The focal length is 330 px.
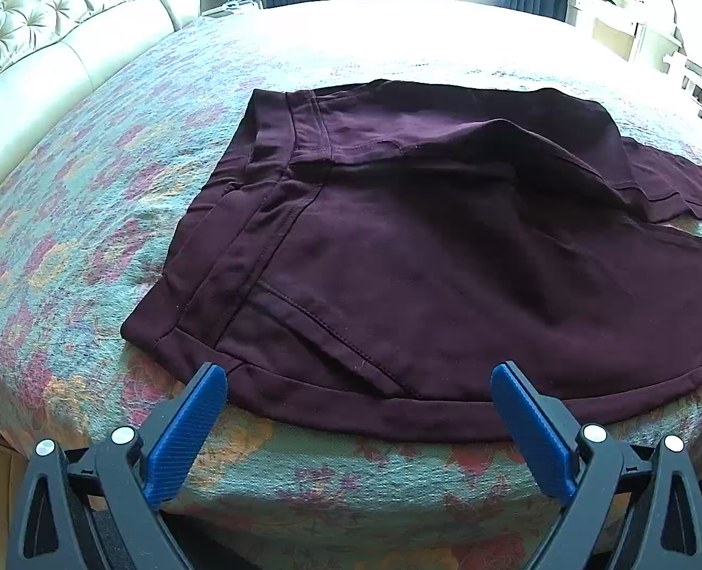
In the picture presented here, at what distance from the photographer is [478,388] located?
0.178 meters

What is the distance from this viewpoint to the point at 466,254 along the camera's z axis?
0.733ft

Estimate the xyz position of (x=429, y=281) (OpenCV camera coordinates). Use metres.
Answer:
(0.053, -0.002, 0.215)

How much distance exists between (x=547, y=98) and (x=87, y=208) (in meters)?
0.588

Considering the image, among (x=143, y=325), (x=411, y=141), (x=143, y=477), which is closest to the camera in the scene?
(x=143, y=477)

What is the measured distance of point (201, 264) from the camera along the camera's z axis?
0.235 m

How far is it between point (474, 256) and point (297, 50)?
61.4 centimetres

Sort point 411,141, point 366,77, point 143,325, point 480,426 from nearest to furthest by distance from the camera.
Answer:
point 480,426
point 143,325
point 411,141
point 366,77

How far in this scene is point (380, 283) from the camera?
0.703 ft

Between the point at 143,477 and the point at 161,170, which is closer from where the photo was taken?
the point at 143,477

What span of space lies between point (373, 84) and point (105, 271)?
1.228 feet

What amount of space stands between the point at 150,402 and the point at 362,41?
2.388 ft

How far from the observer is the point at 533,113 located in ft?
0.966

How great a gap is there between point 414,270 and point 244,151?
232 mm

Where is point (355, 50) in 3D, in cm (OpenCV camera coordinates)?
(0.5, -45.9, 52.5)

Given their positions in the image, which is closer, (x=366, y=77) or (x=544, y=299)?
(x=544, y=299)

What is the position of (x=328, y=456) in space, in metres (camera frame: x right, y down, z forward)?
(-0.014, 0.103, 0.178)

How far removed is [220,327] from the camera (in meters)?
0.212

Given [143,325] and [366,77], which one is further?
[366,77]

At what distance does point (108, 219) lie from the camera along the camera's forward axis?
0.301 metres

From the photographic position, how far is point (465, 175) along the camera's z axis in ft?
0.836

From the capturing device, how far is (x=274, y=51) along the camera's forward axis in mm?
569

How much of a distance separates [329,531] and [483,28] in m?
1.081
